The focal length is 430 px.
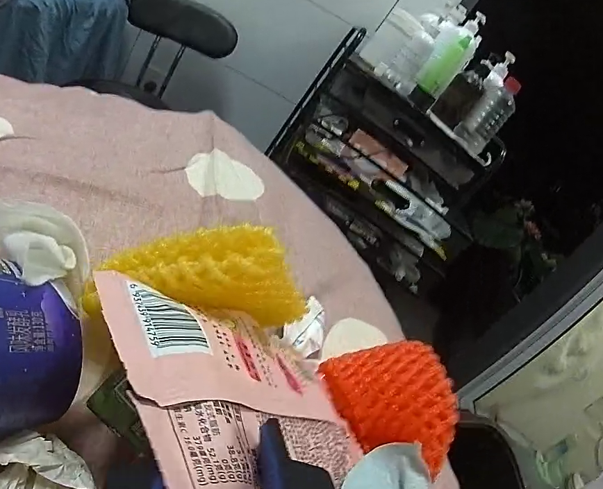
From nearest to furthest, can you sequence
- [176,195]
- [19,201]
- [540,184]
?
[19,201]
[176,195]
[540,184]

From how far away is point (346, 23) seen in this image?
1.10m

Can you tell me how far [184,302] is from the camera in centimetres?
14.4

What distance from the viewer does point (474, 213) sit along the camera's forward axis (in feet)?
6.87

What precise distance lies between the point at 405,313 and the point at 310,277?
6.335 feet

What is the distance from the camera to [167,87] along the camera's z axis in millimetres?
1214

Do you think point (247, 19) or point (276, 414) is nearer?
point (276, 414)

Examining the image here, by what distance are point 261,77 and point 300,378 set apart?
1.17m

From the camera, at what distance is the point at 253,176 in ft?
1.13

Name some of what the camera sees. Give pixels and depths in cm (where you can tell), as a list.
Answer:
- pink snack packet (219,401): 11.5 cm
- yellow foam net (212,268)
- pale blue tissue (385,484): 13.4 cm
- orange foam net (392,401)

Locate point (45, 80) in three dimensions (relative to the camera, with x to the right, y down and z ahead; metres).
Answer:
(-0.521, -0.384, 0.757)

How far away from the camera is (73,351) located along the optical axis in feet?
0.41

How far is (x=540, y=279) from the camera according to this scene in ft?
6.76

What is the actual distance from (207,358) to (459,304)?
89.38 inches

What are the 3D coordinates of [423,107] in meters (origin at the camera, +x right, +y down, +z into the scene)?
(0.234, -0.263, 0.756)

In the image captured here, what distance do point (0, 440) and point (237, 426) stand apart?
3.19 inches

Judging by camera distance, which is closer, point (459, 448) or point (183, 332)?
point (183, 332)

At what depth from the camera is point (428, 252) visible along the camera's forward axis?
0.73 meters
